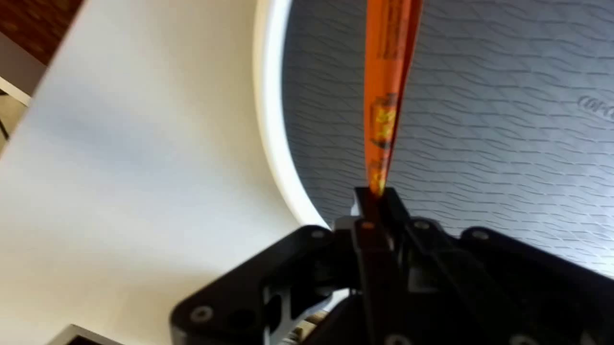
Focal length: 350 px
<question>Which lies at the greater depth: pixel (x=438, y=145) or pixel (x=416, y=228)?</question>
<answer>Pixel (x=438, y=145).</answer>
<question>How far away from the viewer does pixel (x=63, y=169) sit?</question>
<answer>306 millimeters.</answer>
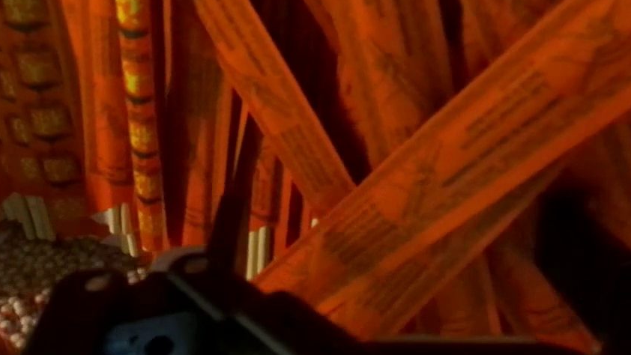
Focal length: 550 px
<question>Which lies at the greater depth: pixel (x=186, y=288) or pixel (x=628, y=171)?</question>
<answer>Pixel (x=628, y=171).</answer>
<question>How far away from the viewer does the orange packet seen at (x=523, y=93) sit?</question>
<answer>123 millimeters.</answer>
